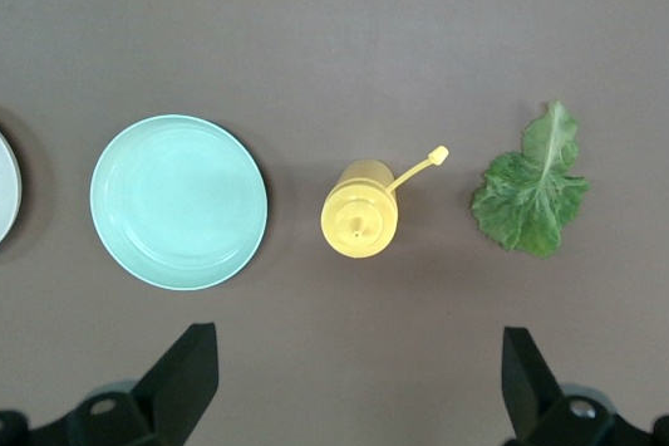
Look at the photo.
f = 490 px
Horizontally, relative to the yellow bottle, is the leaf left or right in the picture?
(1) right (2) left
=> 1
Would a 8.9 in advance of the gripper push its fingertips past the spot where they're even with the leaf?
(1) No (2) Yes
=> 1
